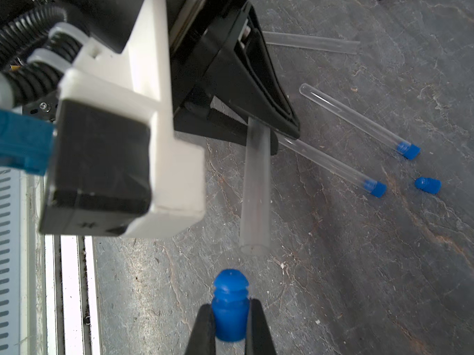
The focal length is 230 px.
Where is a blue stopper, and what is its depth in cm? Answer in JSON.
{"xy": [230, 305], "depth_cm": 9.2}
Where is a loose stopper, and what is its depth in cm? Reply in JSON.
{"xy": [427, 185], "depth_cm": 27.8}
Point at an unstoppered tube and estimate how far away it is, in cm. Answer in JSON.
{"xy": [311, 43], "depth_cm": 34.6}
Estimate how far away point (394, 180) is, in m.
0.29
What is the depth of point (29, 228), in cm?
29.2
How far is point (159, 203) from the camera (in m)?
0.07
